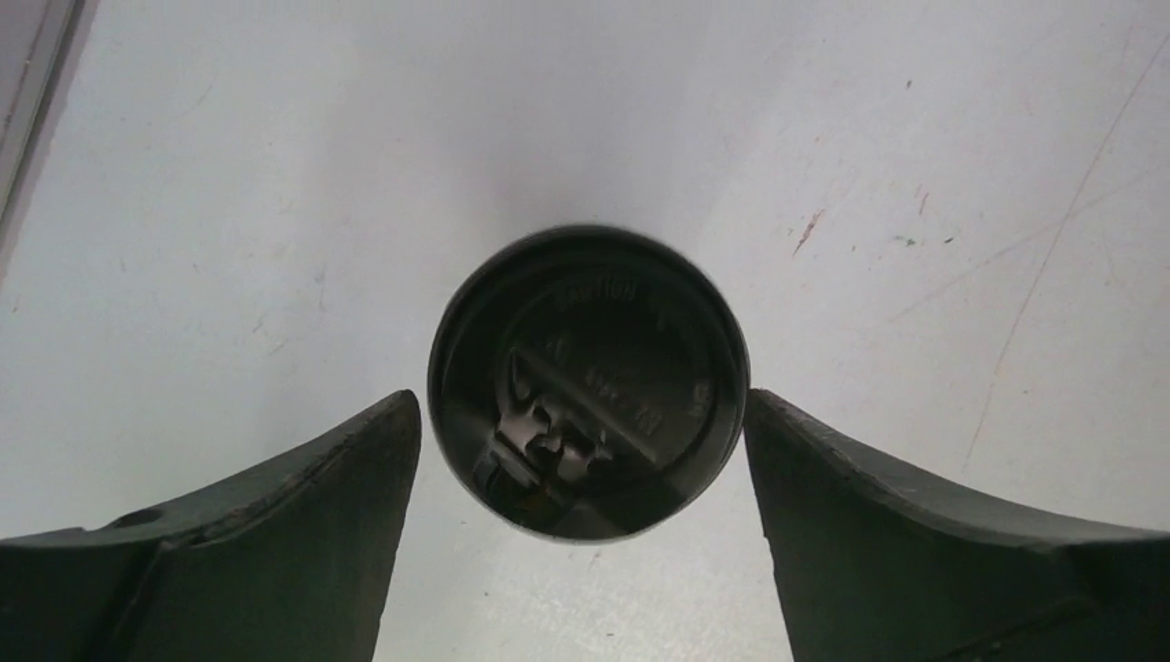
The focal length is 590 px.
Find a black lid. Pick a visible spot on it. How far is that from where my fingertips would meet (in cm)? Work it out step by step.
Where the fingertips would meet: pixel (581, 404), depth ≈ 14.9 cm
Black lid: pixel (587, 386), depth ≈ 15.6 cm
Forward = object depth - fingertip depth = 15.6 - 14.9 = 0.7 cm
Right of the fingertips ≈ 0.1 cm
Down from the fingertips ≈ -0.4 cm
Straight-line distance = sqrt(forward^2 + right^2 + down^2) = sqrt(0.7^2 + 0.1^2 + (-0.4)^2) = 0.8 cm
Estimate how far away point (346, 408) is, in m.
0.275
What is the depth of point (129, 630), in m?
0.057
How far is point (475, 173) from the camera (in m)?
0.263
